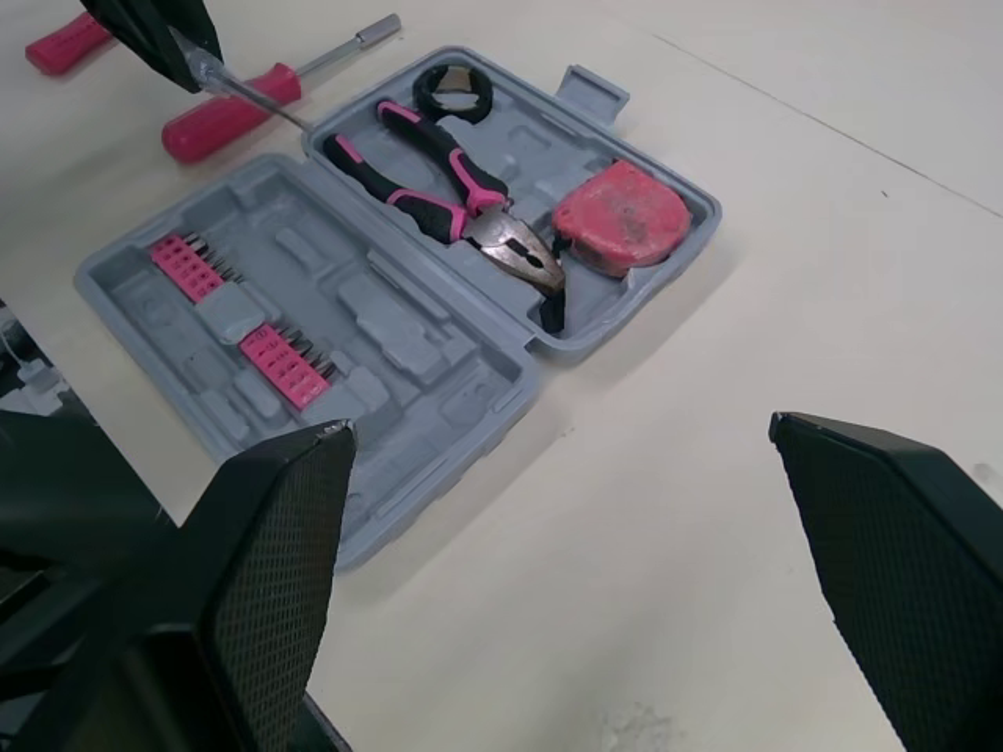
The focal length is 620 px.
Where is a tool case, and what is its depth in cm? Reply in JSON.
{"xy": [433, 340], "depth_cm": 28.3}
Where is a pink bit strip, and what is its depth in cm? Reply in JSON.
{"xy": [290, 375], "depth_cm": 26.9}
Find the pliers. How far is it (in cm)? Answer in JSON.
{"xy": [481, 220], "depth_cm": 31.2}
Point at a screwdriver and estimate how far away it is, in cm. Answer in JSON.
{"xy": [213, 124], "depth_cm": 35.7}
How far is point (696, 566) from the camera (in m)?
0.24
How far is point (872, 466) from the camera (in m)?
0.07
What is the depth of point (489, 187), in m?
0.32
